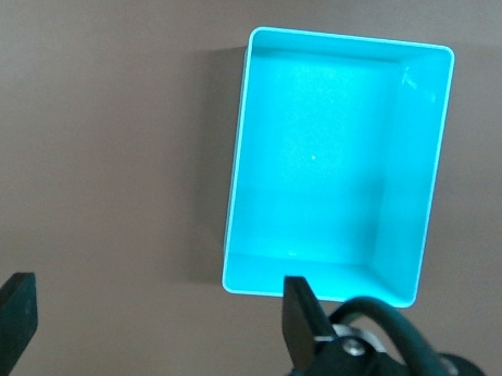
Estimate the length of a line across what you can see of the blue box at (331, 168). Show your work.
Real size ≈ 25.0 cm
Endpoints: (235, 157), (435, 180)
Size in pixels = √((435 - 235)² + (180 - 157)²) = 201 px
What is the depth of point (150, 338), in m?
0.62
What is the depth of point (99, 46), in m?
0.58
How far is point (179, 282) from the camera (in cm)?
61.4
